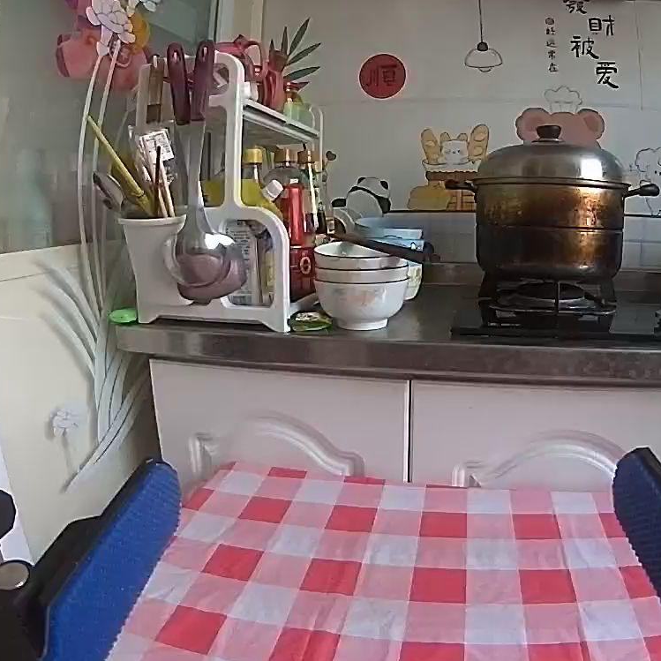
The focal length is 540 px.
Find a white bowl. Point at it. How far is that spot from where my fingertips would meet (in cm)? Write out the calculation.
Where the fingertips would meet: at (400, 455), depth ≈ 12.9 cm
White bowl: at (356, 306), depth ≈ 69.6 cm
Ahead = object depth − fingertip depth = 69.6 − 12.9 = 56.7 cm
Right of the fingertips ≈ -5.1 cm
Down from the fingertips ≈ -3.7 cm
Total distance = √(ahead² + right² + down²) = √(56.7² + (-5.1)² + (-3.7)²) = 57.0 cm
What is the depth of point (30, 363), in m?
0.62
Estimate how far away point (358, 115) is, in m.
1.16
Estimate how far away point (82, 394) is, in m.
0.72
